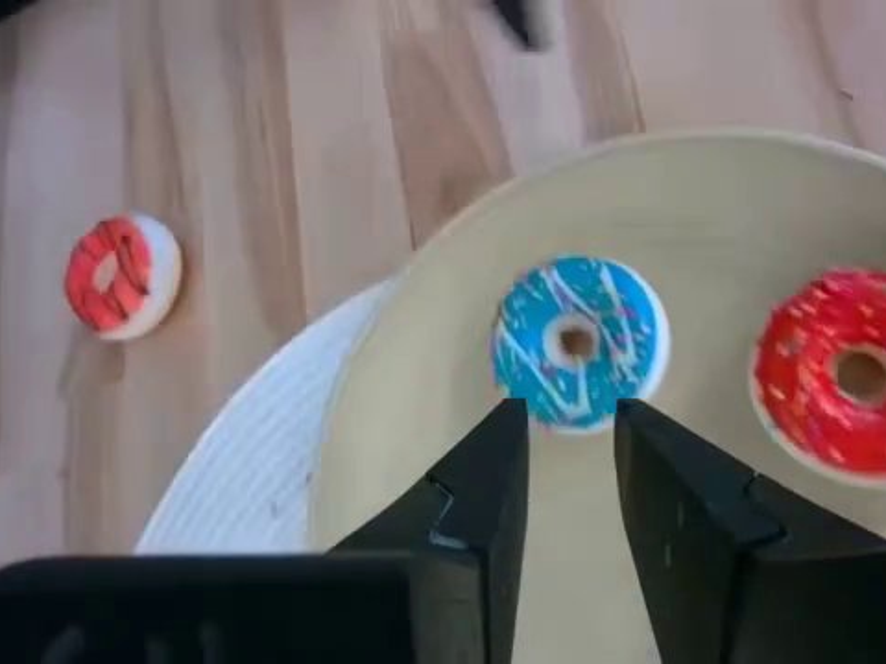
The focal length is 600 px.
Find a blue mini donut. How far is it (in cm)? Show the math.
Location: (578, 366)
Edge pixels: (493, 343), (667, 343)
Size in pixels = 667 − 493 = 174 px
Physical size ≈ 4.6 cm
Distance = focal length × physical size ÷ size in pixels = 600 × 4.6 ÷ 174 = 15.9 cm
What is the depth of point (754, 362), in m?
0.145
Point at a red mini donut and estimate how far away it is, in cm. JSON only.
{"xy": [870, 377], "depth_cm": 13.6}
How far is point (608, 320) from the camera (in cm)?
15.7
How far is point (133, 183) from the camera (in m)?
0.261
